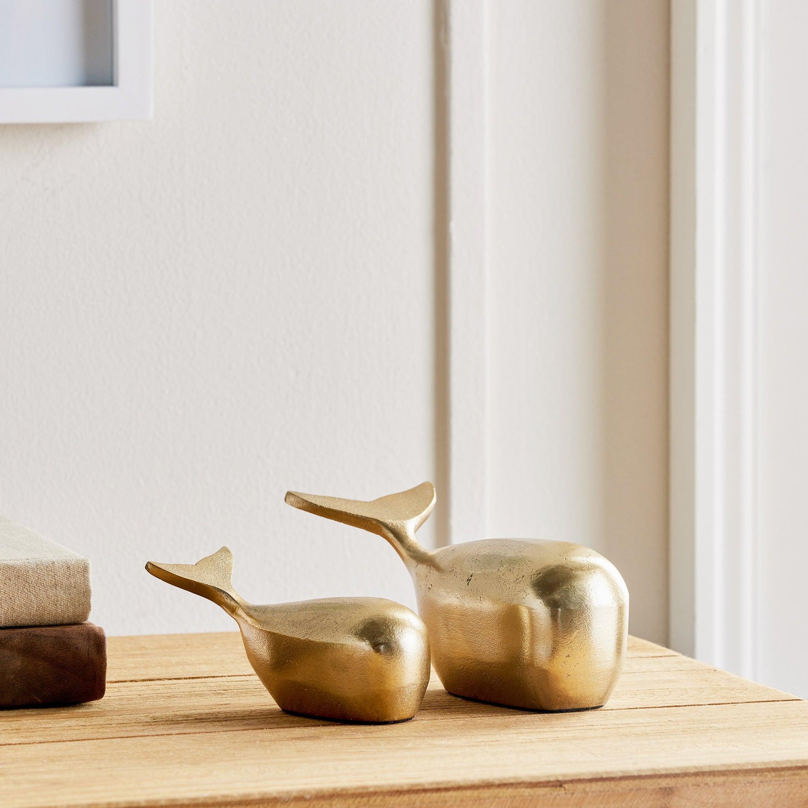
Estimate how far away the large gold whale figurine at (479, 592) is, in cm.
161.1
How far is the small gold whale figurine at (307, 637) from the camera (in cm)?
159.1
